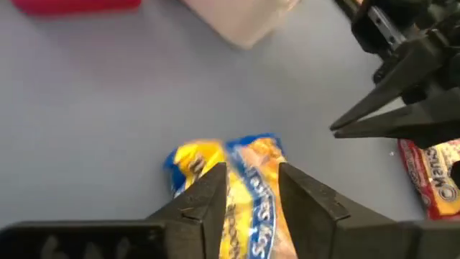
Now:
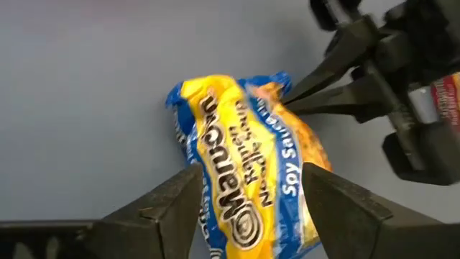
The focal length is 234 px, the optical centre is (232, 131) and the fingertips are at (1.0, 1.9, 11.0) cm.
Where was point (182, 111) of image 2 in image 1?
[173, 171]
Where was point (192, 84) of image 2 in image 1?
[183, 149]
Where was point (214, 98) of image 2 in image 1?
[202, 161]
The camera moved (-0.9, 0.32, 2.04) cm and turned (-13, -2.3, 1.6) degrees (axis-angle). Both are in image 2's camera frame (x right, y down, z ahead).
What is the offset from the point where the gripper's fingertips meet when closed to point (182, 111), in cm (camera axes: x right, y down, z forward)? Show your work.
In image 1: (173, 171)
Lens distortion: small
With the camera's turn undone = (173, 171) rotated by (13, 2.3, -1.6) degrees = (184, 119)
Shift in y = 119 - 111 = 8 px, too small to triangulate
Depth by eye: about 15.0 cm
Right of the camera = (x - centre x) * depth / focal length = (182 - 232) * 15.0 / 234 = -3.2 cm
Down from the camera = (y - centre y) * depth / focal length = (111 - 131) * 15.0 / 234 = -1.3 cm
Offset = (right, down, depth) - fingertips = (-3.2, -1.3, 15.0) - (1.0, 1.9, 11.0) = (-4.2, -3.2, 4.0) cm
If I closed now, would that point be between the fingertips? no
